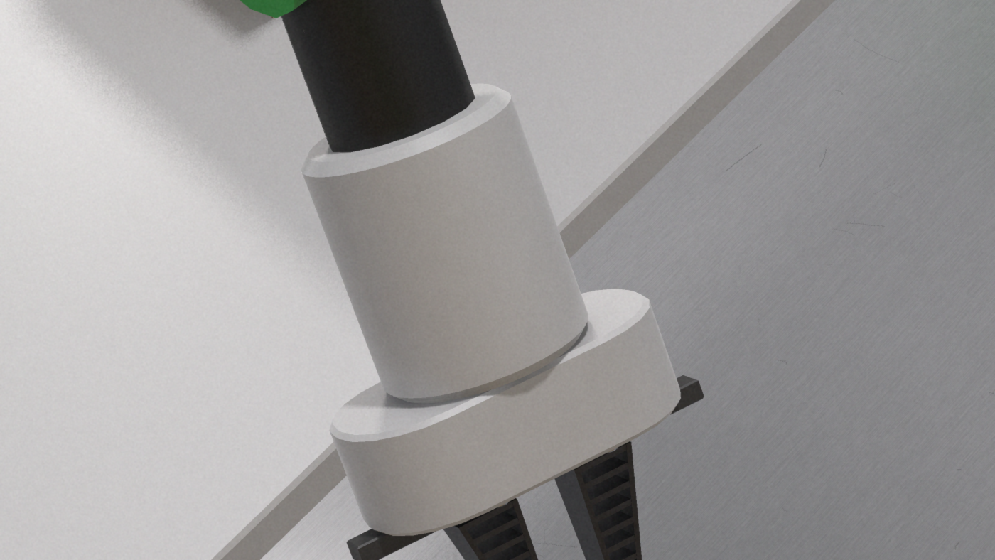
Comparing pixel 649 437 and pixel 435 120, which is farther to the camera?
pixel 649 437

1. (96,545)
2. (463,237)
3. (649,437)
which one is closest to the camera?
(463,237)

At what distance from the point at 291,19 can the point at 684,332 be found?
146.6 centimetres

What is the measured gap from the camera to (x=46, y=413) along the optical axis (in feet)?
3.71

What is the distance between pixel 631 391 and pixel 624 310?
0.93 inches

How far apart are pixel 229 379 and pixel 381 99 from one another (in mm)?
432

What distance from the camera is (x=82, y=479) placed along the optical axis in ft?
3.65

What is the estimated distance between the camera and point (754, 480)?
2.10 metres

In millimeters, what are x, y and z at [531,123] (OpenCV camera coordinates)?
(14, -67, 1210)

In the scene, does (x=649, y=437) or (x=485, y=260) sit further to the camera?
(x=649, y=437)

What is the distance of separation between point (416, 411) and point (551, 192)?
45.5 centimetres

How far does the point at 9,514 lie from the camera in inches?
43.46

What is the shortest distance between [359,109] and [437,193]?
30 millimetres

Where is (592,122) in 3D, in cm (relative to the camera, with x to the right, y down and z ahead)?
(4.0, -6.7, 121.0)

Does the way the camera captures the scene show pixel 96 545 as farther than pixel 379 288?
Yes

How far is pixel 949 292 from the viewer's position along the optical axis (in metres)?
2.19

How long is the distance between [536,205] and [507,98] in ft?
0.10

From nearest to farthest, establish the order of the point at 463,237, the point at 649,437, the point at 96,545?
the point at 463,237 < the point at 96,545 < the point at 649,437

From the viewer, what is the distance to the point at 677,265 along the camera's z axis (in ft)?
7.25

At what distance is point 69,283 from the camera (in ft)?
3.82

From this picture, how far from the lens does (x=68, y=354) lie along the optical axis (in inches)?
45.11

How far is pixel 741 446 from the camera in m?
2.12

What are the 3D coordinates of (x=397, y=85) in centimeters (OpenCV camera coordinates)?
(-2.5, -4.9, 72.0)
